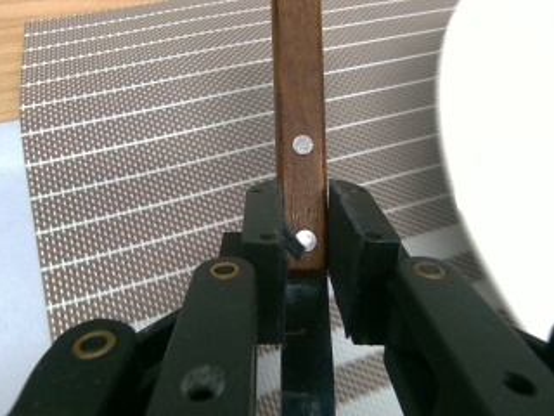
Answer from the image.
From the viewpoint of this photo, the spot at pixel (444, 30) is 17.6 cm away.
Behind the spot at pixel (322, 311), at a greater camera distance, sits the spot at pixel (168, 61), by 5.7 cm.
The range from the camera to the spot at pixel (11, 366) is 11.3 cm.
Along the camera's viewing axis, the spot at pixel (452, 224) is 14.6 cm out.
From the lens, the spot at pixel (115, 250) is about 12.7 cm away.
